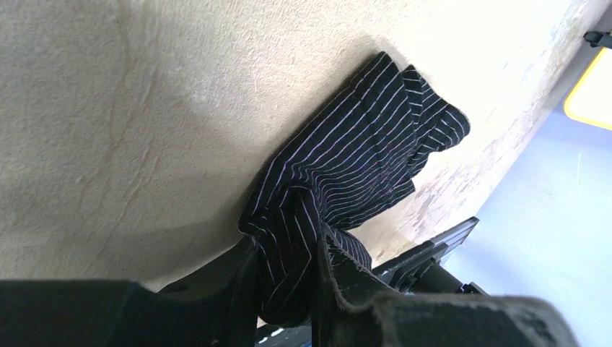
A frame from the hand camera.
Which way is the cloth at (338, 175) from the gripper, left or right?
right
